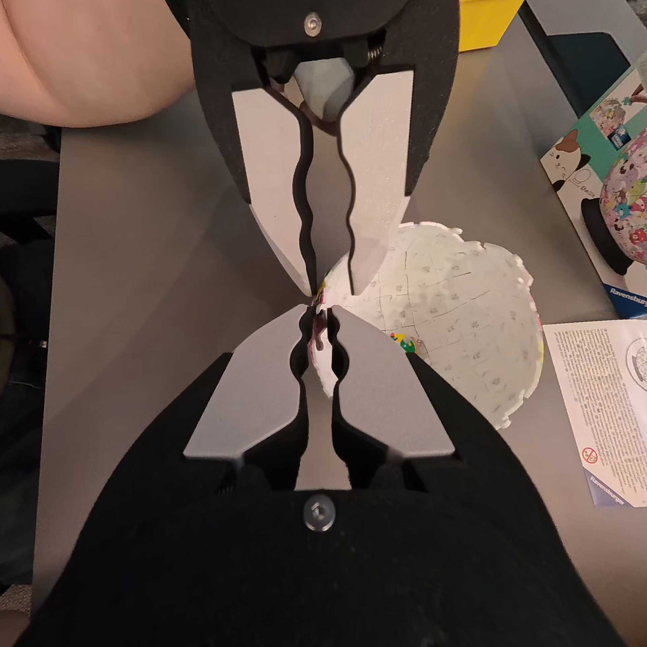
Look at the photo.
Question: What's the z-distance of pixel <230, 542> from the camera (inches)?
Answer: 1.8 in

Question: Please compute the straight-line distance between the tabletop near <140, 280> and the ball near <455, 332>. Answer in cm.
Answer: 26.3 cm

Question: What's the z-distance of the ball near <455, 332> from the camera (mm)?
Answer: 194 mm

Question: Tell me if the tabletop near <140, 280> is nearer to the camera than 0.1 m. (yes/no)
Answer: No

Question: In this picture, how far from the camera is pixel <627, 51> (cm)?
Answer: 36.7 cm

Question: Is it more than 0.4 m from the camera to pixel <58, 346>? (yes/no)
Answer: No

